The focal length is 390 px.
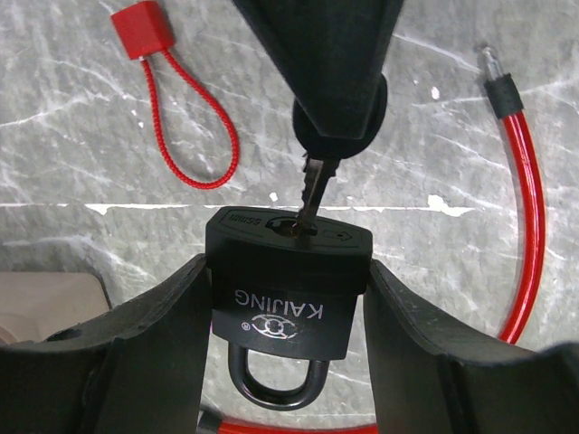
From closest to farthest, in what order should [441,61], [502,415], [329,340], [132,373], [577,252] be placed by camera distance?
[502,415] < [132,373] < [329,340] < [441,61] < [577,252]

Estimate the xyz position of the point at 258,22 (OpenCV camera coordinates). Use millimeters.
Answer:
(-7, -44, 89)

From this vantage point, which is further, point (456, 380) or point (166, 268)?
point (166, 268)

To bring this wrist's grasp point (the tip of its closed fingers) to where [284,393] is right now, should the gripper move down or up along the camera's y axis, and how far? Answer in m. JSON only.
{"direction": "down", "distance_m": 0.055}

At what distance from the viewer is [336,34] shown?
0.296ft

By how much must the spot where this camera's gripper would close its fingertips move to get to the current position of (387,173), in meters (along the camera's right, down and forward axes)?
(0.072, -0.051, 0.141)

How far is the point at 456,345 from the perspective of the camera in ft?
0.225

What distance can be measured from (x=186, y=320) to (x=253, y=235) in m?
0.037

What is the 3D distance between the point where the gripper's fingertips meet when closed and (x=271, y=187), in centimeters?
17.2

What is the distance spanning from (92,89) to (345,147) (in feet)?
0.929

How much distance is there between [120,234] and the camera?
36.4 centimetres

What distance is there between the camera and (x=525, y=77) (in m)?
0.249

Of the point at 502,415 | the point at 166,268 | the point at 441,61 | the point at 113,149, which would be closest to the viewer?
the point at 502,415

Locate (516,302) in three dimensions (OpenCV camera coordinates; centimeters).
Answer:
(18.1, 6.8, 30.1)

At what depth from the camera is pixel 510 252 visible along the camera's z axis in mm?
291

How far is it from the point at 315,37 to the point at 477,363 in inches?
2.99

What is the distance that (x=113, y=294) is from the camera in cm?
39.1

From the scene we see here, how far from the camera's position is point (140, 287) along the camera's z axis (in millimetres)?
381

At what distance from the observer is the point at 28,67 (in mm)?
326

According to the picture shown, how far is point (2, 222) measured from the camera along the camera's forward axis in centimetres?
39.0

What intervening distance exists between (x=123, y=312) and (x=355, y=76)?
0.079 metres

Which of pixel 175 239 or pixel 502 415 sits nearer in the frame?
pixel 502 415

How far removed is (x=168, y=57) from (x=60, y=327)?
23.1cm

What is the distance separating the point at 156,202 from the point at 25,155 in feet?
0.419

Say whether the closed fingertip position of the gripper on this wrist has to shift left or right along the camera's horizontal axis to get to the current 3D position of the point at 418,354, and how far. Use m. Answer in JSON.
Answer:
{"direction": "right", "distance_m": 0.022}

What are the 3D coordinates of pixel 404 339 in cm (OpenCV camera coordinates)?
(2.4, 2.6, 8.1)

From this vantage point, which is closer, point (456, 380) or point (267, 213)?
point (456, 380)
